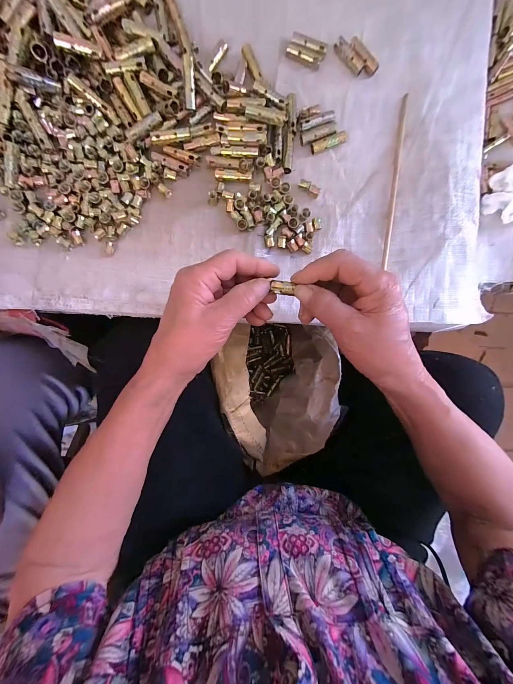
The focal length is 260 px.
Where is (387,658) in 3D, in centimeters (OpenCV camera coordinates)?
(8.7, 21.1, 17.3)

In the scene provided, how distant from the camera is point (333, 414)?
41.4cm

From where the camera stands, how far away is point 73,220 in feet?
0.90

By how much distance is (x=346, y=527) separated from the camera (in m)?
0.27

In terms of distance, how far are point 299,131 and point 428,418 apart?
32.8 cm

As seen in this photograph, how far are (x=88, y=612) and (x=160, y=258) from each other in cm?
31.7

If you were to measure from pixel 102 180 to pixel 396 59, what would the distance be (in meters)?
0.35

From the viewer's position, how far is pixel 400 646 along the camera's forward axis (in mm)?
177

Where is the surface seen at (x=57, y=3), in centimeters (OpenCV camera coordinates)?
(-18.9, -32.1, 24.5)

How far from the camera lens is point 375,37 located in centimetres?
29.4

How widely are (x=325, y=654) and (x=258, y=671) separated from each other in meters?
0.04

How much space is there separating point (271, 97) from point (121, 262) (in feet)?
0.78

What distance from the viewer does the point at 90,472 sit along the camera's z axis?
230mm

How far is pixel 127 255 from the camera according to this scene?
11.32 inches

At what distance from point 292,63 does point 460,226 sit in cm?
26.3

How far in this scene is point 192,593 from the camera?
0.21 metres

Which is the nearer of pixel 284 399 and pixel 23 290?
pixel 23 290

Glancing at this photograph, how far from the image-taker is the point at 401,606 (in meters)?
0.20

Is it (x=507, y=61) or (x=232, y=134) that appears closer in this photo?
(x=232, y=134)

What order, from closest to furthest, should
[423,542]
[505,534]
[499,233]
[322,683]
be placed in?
1. [322,683]
2. [505,534]
3. [499,233]
4. [423,542]

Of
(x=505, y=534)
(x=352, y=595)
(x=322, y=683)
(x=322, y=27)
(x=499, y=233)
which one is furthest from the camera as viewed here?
(x=499, y=233)

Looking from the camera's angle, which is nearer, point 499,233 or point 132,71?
point 132,71

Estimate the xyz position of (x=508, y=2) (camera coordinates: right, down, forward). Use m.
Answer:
(0.306, -0.411, 0.313)
